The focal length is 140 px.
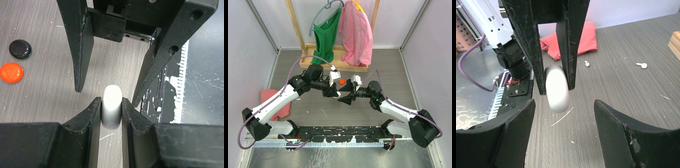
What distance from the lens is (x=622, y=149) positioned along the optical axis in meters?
0.07

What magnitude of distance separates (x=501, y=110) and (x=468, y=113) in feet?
0.38

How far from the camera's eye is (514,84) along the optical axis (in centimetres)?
47.8

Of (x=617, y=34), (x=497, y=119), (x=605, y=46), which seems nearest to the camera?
(x=497, y=119)

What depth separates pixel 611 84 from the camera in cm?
41.9

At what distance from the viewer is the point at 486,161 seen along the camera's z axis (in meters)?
0.07

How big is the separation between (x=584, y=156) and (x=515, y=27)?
293 mm

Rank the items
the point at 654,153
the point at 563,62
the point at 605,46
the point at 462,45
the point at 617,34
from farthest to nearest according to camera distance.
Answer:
1. the point at 462,45
2. the point at 617,34
3. the point at 605,46
4. the point at 563,62
5. the point at 654,153

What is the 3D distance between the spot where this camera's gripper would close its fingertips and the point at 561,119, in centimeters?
23.3

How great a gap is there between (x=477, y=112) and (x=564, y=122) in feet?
0.94

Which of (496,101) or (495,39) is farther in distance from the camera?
(496,101)

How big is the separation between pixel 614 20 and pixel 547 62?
42.1cm

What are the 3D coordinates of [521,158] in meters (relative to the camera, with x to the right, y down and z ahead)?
(-0.035, 0.056, 0.106)

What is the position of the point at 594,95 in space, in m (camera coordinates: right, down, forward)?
(0.082, 0.028, 0.404)

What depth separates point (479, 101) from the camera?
1.522ft

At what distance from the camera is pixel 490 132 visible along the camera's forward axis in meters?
0.07

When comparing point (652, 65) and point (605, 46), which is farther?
point (605, 46)

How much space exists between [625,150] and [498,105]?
440 mm

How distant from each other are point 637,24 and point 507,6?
67.6 cm

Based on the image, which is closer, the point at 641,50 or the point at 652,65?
the point at 652,65

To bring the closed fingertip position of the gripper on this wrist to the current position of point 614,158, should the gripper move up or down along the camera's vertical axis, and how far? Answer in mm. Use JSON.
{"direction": "down", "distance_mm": 28}

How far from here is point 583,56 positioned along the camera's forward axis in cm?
52.8

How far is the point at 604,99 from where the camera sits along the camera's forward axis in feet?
1.27

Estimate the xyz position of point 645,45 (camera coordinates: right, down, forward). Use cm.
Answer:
(29.7, -15.3, 51.3)

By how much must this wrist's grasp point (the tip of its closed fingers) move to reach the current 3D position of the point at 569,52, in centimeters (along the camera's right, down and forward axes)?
(0.5, -4.6, -3.3)

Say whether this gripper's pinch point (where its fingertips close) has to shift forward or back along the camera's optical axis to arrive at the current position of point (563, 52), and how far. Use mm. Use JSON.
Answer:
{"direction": "back", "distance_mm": 19}

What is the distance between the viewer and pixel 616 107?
365 millimetres
